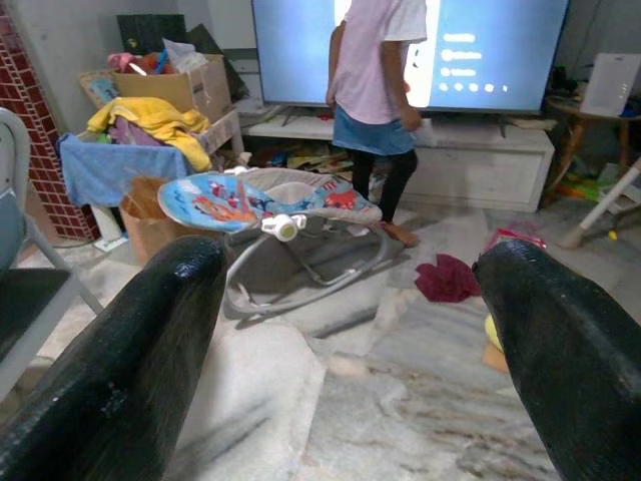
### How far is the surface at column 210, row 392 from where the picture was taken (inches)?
Approximately 39.6 inches

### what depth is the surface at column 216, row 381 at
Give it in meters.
Approximately 1.033 meters

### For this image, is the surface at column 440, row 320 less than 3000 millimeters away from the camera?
Yes

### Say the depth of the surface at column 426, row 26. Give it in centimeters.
Approximately 110.6 centimeters

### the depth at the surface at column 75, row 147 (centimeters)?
Approximately 137.4 centimeters

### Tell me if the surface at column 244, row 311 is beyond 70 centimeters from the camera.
Yes

